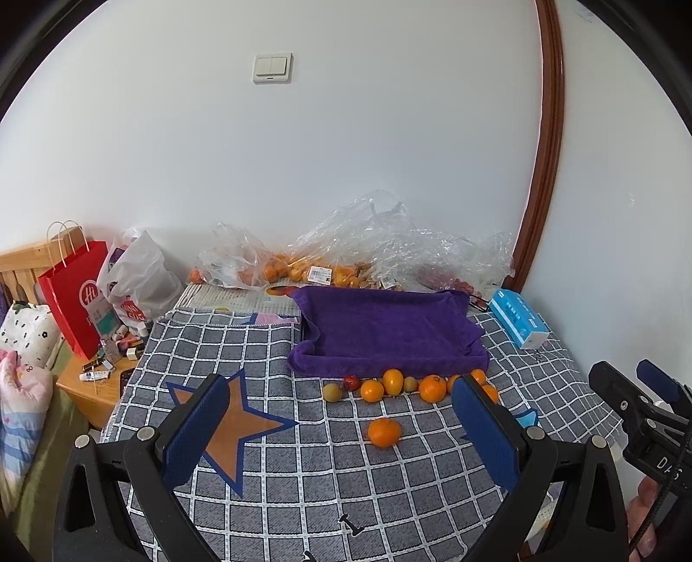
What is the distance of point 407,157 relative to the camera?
574mm

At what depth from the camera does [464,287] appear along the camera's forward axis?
633mm

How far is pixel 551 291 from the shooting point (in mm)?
613

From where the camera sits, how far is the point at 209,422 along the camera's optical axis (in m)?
0.09

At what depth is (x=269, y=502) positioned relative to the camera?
0.22 meters

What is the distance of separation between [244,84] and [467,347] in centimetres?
75.5

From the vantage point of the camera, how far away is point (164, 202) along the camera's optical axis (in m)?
0.56

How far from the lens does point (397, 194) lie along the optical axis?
0.62 metres

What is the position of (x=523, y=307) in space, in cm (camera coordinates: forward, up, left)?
(51.1, -1.6, -42.1)

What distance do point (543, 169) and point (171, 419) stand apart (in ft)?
3.07

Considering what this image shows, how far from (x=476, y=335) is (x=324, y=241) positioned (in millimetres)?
388

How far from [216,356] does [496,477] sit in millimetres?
424

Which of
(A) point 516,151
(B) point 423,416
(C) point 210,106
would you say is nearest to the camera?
(B) point 423,416

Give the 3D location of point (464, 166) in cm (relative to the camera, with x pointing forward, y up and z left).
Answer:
(59.1, 36.0, -33.0)

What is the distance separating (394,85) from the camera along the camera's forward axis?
1.542 feet

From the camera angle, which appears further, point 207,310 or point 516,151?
point 516,151

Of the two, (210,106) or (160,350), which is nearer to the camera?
(160,350)

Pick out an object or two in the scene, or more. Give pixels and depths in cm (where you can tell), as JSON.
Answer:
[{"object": "purple towel", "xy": [389, 333], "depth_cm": 49.5}, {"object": "blue tissue pack", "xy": [519, 318], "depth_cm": 48.7}, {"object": "red paper bag", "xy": [76, 294]}, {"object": "red fruit", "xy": [351, 383], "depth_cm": 37.2}]
